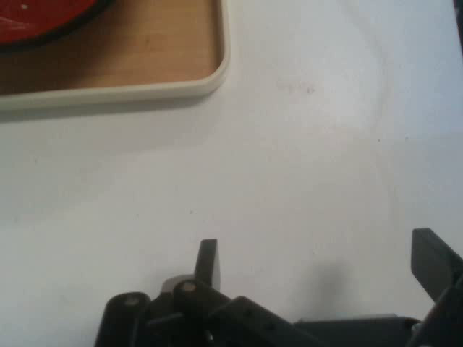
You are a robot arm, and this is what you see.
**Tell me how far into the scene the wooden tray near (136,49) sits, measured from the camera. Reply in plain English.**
About 0.248 m.

